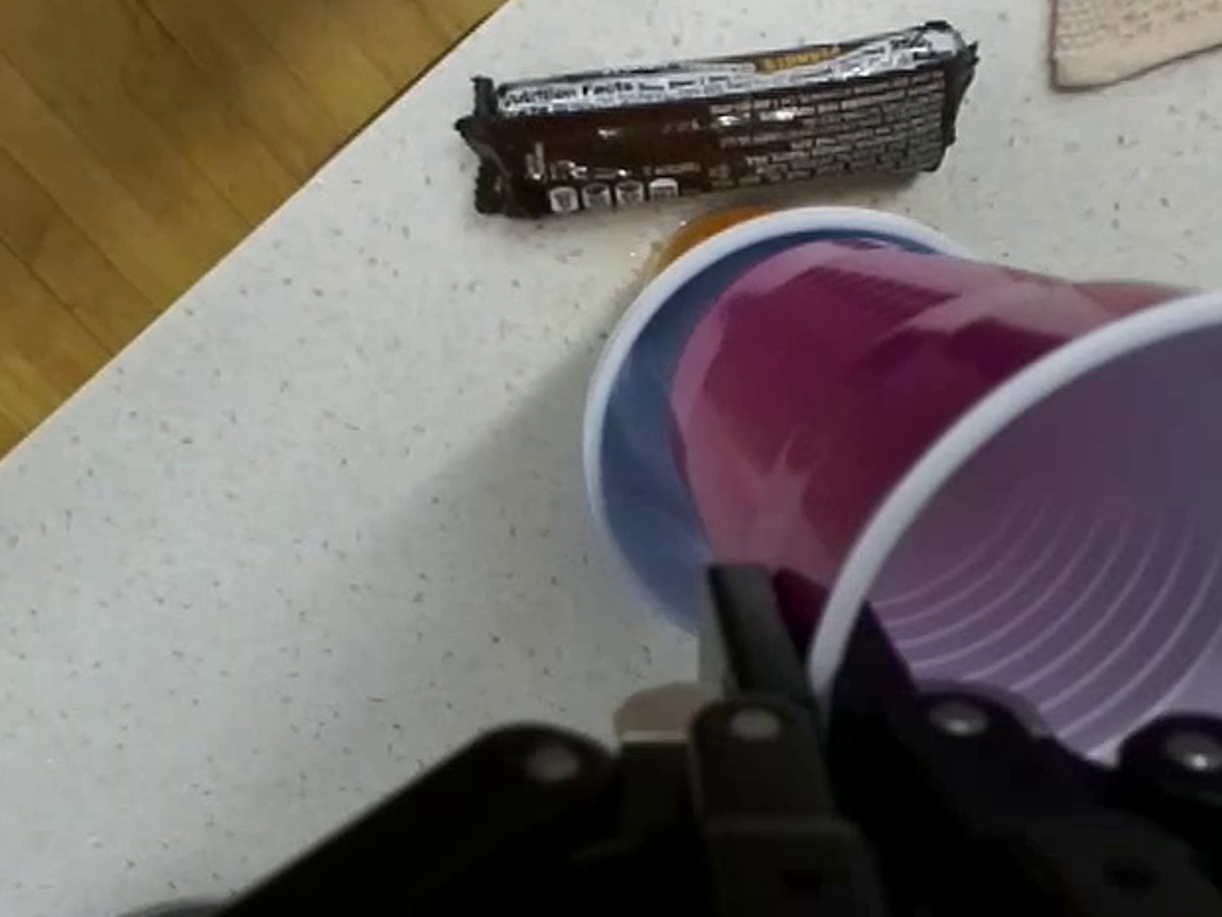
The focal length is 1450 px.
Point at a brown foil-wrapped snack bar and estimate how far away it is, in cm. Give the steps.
Location: (596, 141)
Endpoints: (477, 152), (962, 93)
Span in pixels = √((962 - 477)² + (152 - 93)²) = 489 px
Real span ≈ 12.1 cm
Depth = focal length × real span / span in pixels = 1450 × 12.1 / 489 = 35.9 cm
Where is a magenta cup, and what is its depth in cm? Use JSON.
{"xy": [1165, 499], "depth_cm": 21.4}
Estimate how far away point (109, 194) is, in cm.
118.1
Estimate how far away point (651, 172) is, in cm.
36.3
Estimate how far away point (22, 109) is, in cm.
116.0
